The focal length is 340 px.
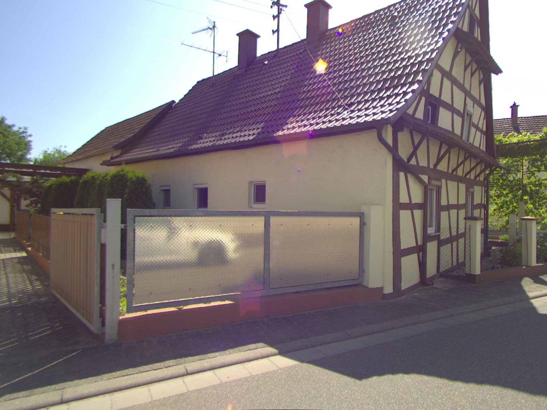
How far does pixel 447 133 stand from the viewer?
7.65 meters

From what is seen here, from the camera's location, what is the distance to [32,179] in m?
14.6

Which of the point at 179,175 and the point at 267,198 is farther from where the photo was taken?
the point at 179,175

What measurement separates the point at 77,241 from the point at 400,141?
17.6ft

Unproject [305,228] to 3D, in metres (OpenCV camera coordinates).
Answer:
(0.48, 0.34, 5.00)

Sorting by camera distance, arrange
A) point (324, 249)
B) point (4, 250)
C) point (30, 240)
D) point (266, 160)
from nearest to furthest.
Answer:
point (324, 249) → point (266, 160) → point (30, 240) → point (4, 250)

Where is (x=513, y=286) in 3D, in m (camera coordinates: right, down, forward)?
(4.96, 1.62, 6.74)

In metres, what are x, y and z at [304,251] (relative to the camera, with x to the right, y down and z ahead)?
(0.47, 0.68, 5.05)

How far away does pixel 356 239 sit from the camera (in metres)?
5.64

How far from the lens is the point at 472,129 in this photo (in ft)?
30.6

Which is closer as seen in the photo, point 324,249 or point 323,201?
point 324,249

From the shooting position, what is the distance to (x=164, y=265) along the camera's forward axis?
26.3 feet

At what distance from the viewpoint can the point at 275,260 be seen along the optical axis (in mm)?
4928

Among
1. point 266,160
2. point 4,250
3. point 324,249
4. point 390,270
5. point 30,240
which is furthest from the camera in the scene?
point 4,250

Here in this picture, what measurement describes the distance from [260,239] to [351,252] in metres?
1.79

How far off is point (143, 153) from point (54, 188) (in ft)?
13.8

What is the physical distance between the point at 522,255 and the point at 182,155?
928 cm

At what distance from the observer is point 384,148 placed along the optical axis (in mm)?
5675

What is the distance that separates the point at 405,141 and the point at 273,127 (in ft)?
9.07

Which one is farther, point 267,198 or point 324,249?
point 267,198

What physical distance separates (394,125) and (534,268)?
588 cm

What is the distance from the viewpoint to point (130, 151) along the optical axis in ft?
41.4

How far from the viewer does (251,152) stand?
7869 mm
